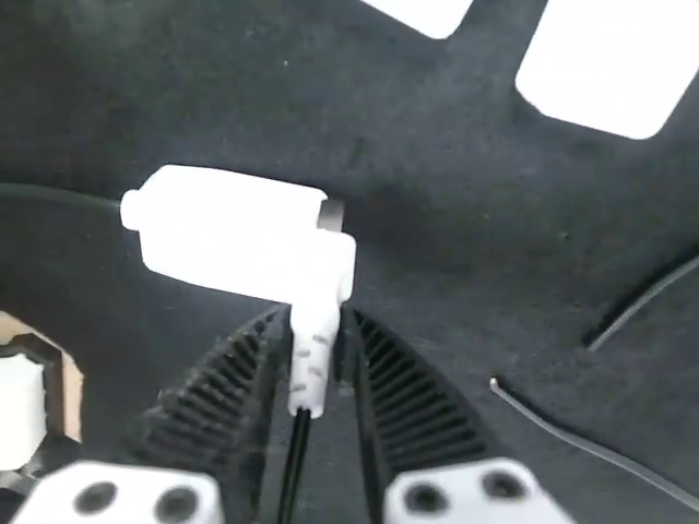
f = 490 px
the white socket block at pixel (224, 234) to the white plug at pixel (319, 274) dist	35 millimeters
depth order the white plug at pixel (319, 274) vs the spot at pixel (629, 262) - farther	the spot at pixel (629, 262)
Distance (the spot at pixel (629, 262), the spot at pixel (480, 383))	70 millimeters
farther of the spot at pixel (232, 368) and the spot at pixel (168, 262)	the spot at pixel (168, 262)
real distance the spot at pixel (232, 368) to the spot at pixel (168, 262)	53 millimeters
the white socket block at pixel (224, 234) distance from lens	133 millimeters
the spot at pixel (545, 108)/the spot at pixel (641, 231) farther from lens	the spot at pixel (641, 231)
